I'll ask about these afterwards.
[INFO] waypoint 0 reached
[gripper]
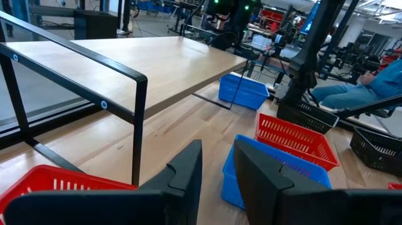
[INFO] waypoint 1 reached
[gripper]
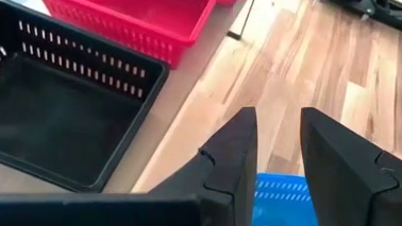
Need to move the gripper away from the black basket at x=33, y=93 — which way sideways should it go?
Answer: right
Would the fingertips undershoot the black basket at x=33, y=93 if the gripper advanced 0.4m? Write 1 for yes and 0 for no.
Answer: 0
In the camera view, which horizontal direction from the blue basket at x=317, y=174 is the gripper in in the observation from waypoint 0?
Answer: left
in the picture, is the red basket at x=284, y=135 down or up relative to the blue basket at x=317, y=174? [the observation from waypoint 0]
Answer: up
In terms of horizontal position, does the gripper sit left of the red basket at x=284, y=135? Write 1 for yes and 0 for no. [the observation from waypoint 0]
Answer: 1
